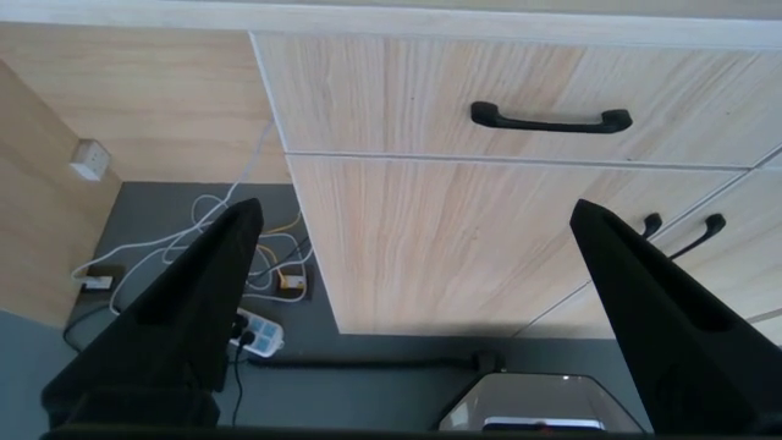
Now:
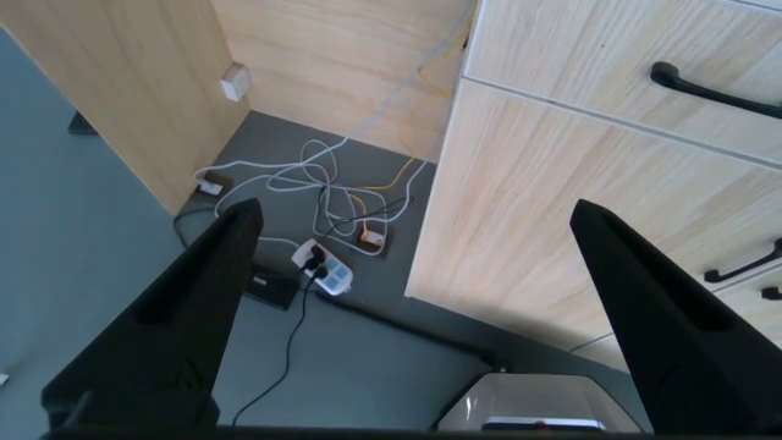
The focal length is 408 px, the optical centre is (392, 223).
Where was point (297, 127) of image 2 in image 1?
[180, 187]
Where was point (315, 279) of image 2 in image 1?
[244, 346]
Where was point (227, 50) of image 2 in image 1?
[67, 128]
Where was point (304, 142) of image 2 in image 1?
[193, 201]
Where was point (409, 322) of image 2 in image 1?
[353, 358]
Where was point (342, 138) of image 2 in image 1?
[232, 185]
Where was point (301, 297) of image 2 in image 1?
[233, 371]
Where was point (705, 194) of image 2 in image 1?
[572, 198]
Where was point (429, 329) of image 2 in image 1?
[375, 358]
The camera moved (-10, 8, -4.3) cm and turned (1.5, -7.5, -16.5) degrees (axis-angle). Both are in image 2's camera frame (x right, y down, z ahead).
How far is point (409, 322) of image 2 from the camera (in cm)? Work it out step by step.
Same point in image 1: (353, 358)
Lens distortion: small
Without the rotation = (353, 358) rotated by (-1.5, 7.5, 16.5) degrees = (368, 359)
Shift in x = 368 - 409 = -41 px
Pixels from centre = 368 - 392 = -24 px
Depth = (focal length * move right - pixels from centre * move ahead) / shift = (408 * (-10) - (-24) * (-4.3)) / (-41) = (-4080 - 103.2) / (-41) = -4183.2 / (-41) = 102.0 cm
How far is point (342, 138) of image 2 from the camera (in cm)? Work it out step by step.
Same point in image 1: (232, 185)
Lens distortion: small
Without the rotation = (232, 185) rotated by (-1.5, 7.5, 16.5) degrees = (306, 162)
Shift in x = 306 - 342 = -36 px
Pixels from centre = 306 - 392 = -86 px
Depth = (focal length * move right - pixels from centre * move ahead) / shift = (408 * (-10) - (-86) * (-4.3)) / (-36) = (-4080 - 369.8) / (-36) = -4449.8 / (-36) = 123.6 cm
